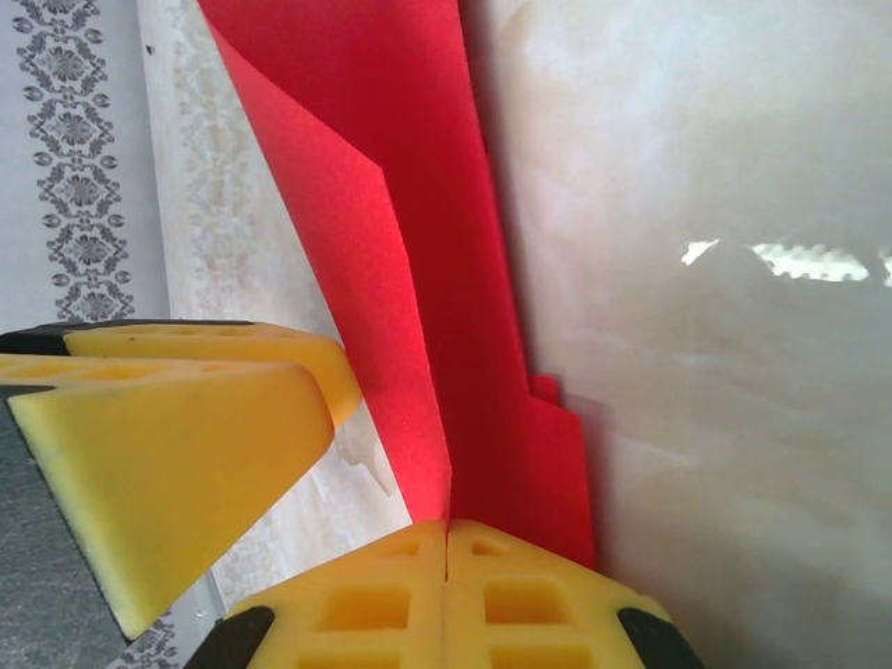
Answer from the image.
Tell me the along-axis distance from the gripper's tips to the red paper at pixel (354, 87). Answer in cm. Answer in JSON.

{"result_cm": 4}

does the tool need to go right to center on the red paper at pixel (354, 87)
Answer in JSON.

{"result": false}

